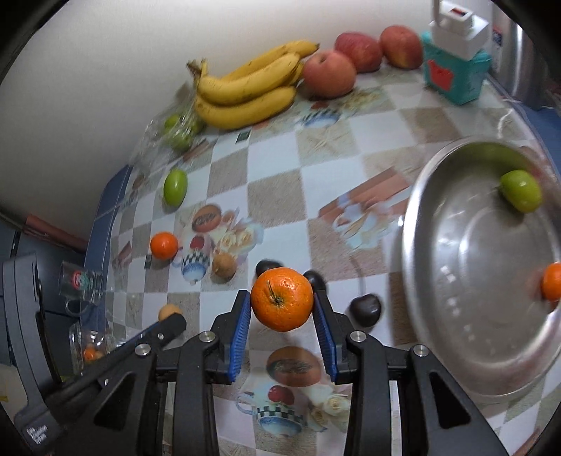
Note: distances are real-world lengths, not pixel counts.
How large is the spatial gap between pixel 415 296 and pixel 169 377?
14.6 cm

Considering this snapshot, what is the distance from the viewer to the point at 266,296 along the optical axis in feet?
0.361

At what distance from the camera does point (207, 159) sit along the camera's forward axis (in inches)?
11.94

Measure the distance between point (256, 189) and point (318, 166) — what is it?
0.075 meters

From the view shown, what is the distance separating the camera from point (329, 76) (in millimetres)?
205

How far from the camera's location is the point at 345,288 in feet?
0.571

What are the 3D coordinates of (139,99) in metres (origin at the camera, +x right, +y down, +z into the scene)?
(-0.322, -0.326, 0.337)

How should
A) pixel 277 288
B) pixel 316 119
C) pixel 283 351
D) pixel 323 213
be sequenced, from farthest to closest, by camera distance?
1. pixel 316 119
2. pixel 323 213
3. pixel 283 351
4. pixel 277 288

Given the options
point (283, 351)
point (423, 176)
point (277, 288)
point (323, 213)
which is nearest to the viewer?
point (277, 288)

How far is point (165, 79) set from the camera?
307mm

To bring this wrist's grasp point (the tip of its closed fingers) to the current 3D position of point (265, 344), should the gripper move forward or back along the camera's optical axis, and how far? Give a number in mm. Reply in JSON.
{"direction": "forward", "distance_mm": 58}

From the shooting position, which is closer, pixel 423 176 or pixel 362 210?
pixel 423 176

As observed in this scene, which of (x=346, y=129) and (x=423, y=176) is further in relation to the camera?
(x=346, y=129)

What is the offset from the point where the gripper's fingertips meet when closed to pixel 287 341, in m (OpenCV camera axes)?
(0.006, 0.054, 0.051)

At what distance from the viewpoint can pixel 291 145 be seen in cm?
24.1

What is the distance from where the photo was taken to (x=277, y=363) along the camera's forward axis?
0.578ft

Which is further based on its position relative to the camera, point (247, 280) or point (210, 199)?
point (210, 199)

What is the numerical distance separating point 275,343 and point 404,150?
23.1 centimetres

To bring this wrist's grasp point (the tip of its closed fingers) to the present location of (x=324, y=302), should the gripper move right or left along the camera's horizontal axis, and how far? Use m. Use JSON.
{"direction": "right", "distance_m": 0.022}

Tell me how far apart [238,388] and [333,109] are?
0.345 m

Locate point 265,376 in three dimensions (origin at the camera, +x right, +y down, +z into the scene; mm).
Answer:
(-13, 130, 176)

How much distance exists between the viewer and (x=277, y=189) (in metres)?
0.231

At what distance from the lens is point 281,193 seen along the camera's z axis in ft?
0.746

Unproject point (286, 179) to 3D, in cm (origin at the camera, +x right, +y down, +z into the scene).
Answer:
(0.8, -6.7, 22.9)

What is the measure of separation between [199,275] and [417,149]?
285mm

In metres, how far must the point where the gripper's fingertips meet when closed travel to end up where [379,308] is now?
0.076

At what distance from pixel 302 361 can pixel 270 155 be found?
0.228 meters
